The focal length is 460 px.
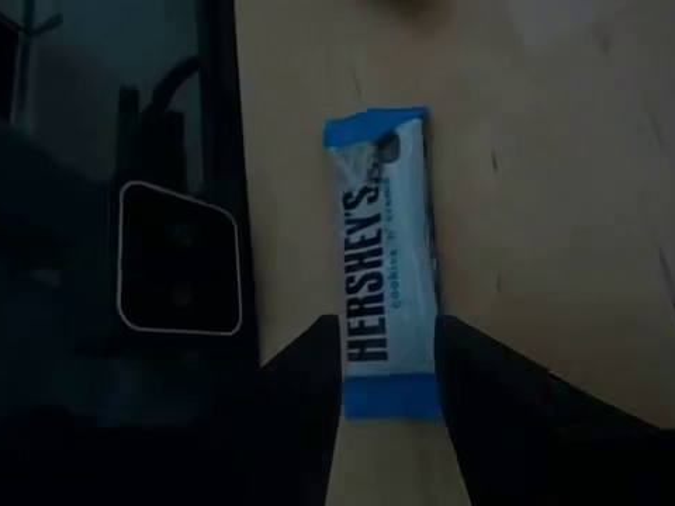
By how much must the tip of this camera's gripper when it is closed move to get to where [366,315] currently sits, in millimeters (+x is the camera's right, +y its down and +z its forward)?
(-5, -2, 19)

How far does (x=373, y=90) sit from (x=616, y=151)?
7.6 centimetres

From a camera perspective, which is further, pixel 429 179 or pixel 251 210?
pixel 251 210

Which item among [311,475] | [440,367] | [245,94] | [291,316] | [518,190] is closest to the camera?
[311,475]

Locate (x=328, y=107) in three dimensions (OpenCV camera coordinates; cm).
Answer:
(-0.3, -5.1, 16.1)

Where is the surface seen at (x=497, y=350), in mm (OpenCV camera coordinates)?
(30, 18, 84)

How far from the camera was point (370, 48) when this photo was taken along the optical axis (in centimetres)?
15.7

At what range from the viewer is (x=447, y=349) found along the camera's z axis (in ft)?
0.308

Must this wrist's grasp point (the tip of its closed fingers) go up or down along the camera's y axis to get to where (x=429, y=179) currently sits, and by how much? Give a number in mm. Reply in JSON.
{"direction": "up", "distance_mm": 41}

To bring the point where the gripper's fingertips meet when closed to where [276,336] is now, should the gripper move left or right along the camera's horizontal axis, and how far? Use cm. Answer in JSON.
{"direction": "left", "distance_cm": 3.3}

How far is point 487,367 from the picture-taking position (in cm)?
7.6

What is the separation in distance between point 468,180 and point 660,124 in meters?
0.048

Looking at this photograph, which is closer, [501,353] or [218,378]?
[501,353]

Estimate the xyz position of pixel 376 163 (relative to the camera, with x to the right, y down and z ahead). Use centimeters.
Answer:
(1.2, -2.6, 13.6)

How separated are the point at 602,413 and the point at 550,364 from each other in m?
0.053

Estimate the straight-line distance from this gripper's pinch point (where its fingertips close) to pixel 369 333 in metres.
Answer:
0.018

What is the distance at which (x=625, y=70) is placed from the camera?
117 mm

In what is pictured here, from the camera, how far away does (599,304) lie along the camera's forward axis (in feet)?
0.356

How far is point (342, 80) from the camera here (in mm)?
160

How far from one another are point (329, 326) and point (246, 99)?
118mm

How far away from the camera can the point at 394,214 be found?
12.9 cm

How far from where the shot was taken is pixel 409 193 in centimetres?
12.9

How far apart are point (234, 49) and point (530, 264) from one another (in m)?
0.147

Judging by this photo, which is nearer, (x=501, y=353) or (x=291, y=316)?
(x=501, y=353)

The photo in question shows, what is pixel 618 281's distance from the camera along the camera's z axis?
0.353 ft

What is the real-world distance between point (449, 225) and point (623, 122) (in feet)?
0.166

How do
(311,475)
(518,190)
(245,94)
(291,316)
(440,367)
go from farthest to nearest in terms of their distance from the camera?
1. (245,94)
2. (291,316)
3. (518,190)
4. (440,367)
5. (311,475)
